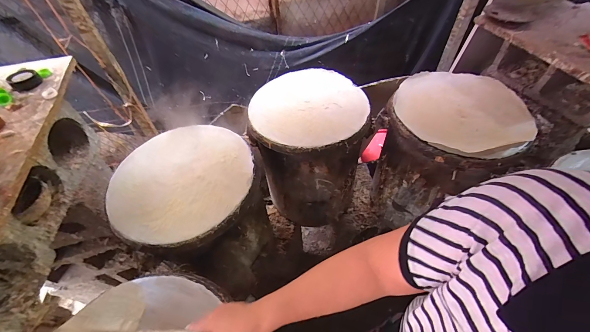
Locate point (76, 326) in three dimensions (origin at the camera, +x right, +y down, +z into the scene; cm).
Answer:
(-38.9, 28.5, 48.2)

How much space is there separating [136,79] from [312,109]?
1.075 m

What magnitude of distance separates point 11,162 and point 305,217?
2.724 feet

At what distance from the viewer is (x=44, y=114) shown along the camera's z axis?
2.140 feet

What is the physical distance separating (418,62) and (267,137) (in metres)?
1.379

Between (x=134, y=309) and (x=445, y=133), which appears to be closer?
(x=134, y=309)

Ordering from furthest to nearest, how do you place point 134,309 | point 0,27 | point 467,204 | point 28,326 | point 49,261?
point 0,27 > point 49,261 > point 28,326 > point 134,309 > point 467,204

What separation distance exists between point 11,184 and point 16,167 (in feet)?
0.136

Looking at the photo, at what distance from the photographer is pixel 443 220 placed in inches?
11.64

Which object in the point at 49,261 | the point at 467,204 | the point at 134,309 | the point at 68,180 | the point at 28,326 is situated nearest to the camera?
the point at 467,204

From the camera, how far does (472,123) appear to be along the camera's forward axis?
2.499 ft

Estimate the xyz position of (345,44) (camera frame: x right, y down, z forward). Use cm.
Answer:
(27.7, -66.2, 148.1)

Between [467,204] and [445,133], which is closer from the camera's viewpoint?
[467,204]

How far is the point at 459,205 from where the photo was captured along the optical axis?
284mm

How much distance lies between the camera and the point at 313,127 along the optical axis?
0.794 m

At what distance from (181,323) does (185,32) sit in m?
1.255

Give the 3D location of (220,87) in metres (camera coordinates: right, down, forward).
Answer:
(-0.414, -0.434, 1.504)

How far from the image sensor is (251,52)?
4.691 feet

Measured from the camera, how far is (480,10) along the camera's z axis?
0.970 metres

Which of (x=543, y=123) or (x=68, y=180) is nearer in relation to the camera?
(x=68, y=180)

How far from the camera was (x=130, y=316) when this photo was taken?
0.493m

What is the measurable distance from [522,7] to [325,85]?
2.416ft

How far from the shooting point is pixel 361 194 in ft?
3.979
